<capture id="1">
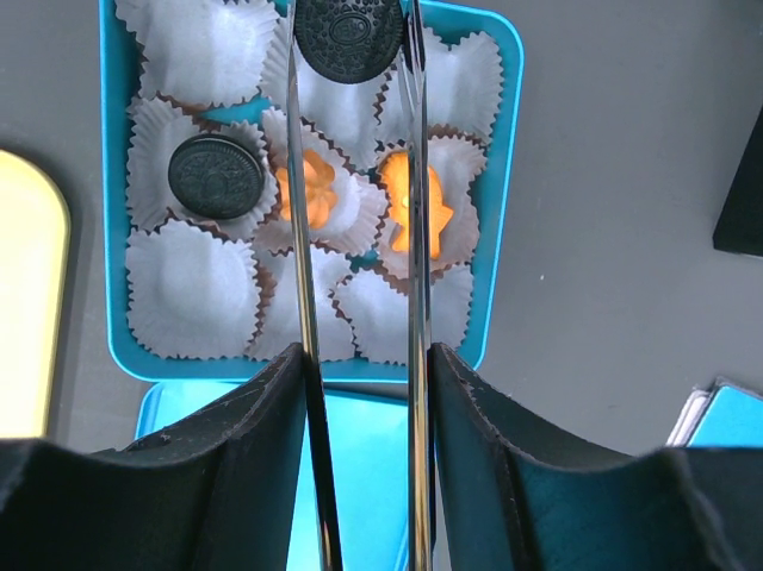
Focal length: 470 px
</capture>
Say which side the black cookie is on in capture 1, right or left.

Left.

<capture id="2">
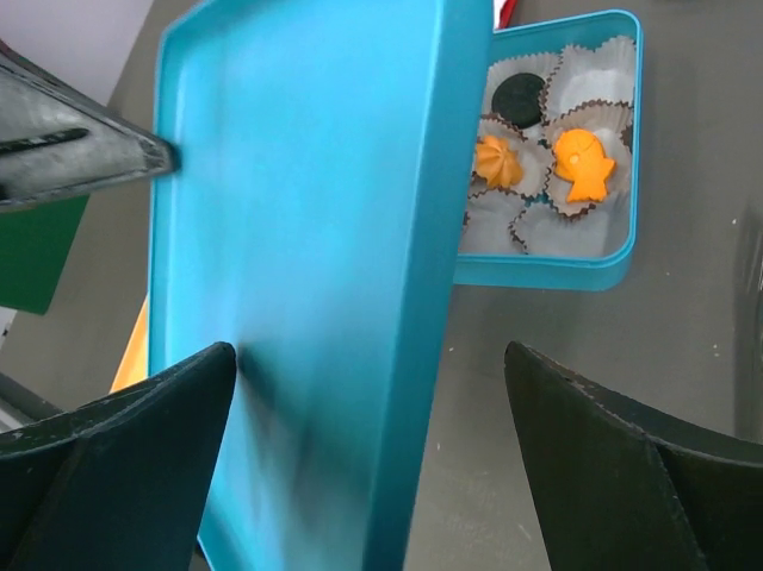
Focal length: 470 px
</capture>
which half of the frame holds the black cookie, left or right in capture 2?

Right.

